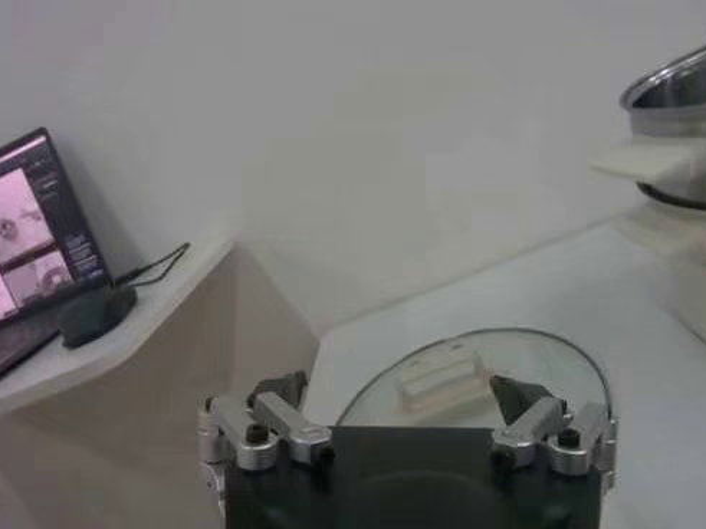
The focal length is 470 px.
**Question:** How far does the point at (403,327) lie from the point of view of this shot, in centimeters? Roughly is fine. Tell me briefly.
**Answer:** In this image, the depth of the point at (403,327) is roughly 67 cm.

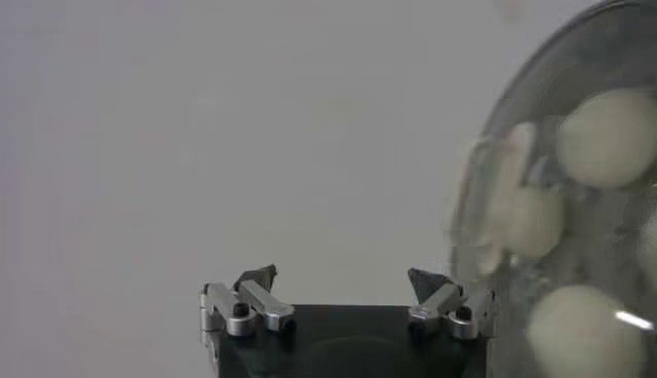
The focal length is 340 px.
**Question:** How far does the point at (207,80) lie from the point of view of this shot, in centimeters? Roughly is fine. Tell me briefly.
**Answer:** In this image, the depth of the point at (207,80) is roughly 59 cm.

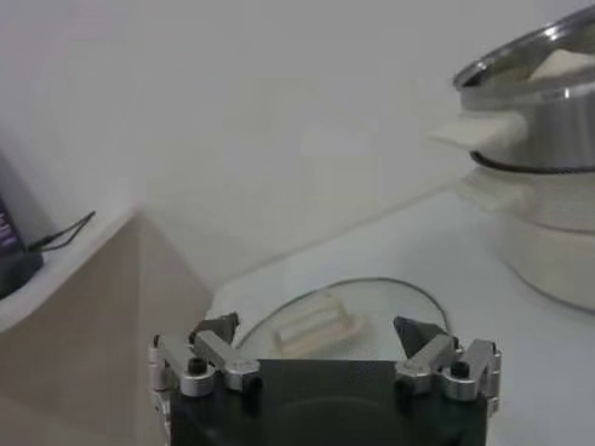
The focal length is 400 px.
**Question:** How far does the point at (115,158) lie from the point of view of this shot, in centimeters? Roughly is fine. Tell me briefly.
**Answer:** In this image, the depth of the point at (115,158) is roughly 68 cm.

